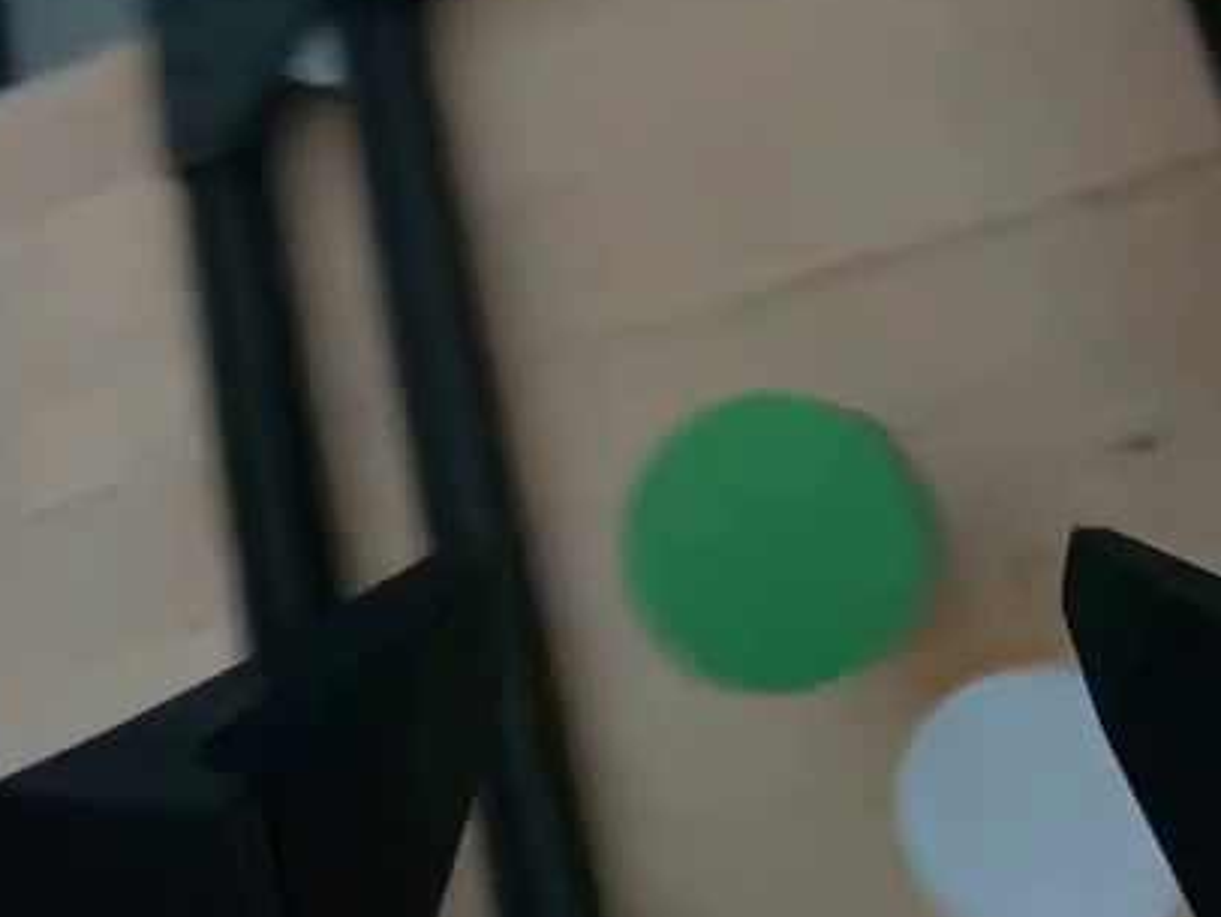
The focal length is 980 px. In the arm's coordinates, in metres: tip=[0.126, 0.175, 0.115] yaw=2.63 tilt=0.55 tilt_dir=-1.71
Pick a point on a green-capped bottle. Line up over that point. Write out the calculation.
Green-capped bottle: at (783, 542)
Going straight down, the gripper lands at: (826, 575)
Gap right in the picture ~ -0.007 m
Gap up in the picture ~ 0.006 m
Picture right, in the arm's axes = (cos(yaw), sin(yaw)) = (cos(2.63), sin(2.63)) = (-0.872, 0.490)
Picture up, in the arm's axes = (-sin(yaw), cos(yaw)) = (-0.490, -0.872)
Move = gap right * picture right + gap up * picture up = -0.007 * (-0.872, 0.490) + 0.006 * (-0.490, -0.872) = (0.003, -0.009) m
Goal = tip + move = (0.126, 0.175) + (0.003, -0.009) = (0.129, 0.166) m
Length of the move = sqrt(0.003**2 + (-0.009)**2) = 0.009 m
Lined up to begin with (within 0.02 m)? 0.009 < 0.02, so yes
